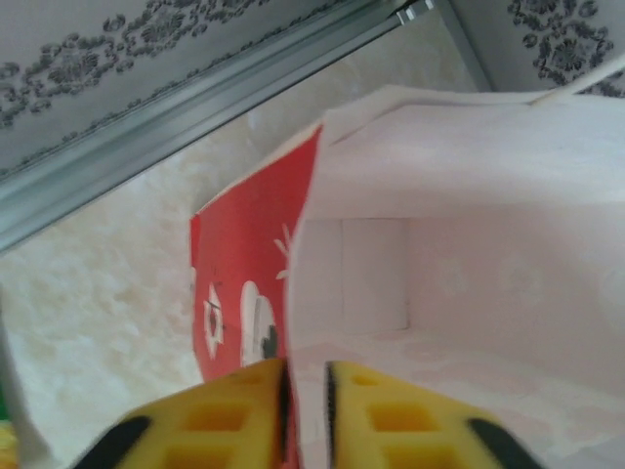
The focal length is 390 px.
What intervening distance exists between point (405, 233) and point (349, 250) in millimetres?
53

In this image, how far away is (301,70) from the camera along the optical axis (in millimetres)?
354

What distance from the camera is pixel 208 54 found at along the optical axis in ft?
1.058

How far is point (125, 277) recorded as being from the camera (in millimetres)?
299

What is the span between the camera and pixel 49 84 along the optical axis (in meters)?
0.224

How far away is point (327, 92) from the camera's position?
13.95 inches

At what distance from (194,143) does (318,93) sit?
0.122 meters

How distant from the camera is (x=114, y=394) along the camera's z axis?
0.971 ft

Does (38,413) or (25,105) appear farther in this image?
(38,413)

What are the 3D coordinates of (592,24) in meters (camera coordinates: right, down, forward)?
(0.251, -0.186, 0.333)

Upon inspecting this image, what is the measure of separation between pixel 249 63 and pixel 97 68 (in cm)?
14.5

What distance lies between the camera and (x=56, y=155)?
0.956 ft

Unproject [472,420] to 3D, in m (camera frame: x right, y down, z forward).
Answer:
(0.028, 0.031, 0.064)

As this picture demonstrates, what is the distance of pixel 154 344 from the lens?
306 mm

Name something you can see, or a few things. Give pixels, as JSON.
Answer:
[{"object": "paper bag", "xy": [469, 245]}]

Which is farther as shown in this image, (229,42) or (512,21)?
(512,21)

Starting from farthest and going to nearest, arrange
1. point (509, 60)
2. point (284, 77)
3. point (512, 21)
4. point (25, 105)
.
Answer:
point (509, 60) > point (512, 21) > point (284, 77) > point (25, 105)

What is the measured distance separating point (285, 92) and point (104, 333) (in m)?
0.251
